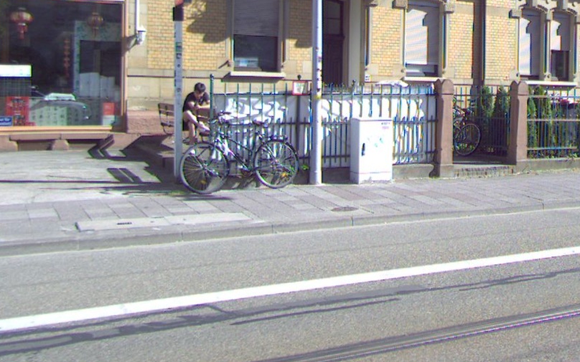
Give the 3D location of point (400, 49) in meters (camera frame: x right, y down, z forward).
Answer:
(2.89, -3.32, 18.31)

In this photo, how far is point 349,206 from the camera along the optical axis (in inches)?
347

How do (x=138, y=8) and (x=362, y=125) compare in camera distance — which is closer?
(x=362, y=125)

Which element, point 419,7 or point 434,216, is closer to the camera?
point 434,216

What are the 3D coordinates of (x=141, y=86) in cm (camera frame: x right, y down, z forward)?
(-314, -199, 1596)

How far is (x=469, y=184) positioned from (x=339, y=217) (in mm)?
2840

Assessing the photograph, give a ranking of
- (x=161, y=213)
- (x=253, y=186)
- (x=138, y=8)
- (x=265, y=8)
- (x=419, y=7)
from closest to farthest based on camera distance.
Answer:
(x=161, y=213) < (x=253, y=186) < (x=138, y=8) < (x=265, y=8) < (x=419, y=7)

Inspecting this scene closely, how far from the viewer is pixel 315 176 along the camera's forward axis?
433 inches

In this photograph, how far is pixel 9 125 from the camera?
593 inches

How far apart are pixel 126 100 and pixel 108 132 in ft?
2.41

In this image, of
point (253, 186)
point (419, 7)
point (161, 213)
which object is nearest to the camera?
point (161, 213)

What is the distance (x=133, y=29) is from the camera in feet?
51.4

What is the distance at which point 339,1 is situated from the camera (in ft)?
62.3

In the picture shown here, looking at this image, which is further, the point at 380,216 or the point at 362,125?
the point at 362,125

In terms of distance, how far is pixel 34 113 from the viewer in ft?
51.7

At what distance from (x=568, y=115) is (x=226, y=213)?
843 cm

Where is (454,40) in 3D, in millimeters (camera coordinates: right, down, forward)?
(4509, -3693, 18860)

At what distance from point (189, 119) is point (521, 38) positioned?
10807 mm

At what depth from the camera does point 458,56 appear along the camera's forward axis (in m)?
18.9

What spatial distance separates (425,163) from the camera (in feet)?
39.0

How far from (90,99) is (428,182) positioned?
8557 millimetres

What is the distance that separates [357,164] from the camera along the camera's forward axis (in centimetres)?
1111

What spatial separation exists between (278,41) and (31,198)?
8.80 m
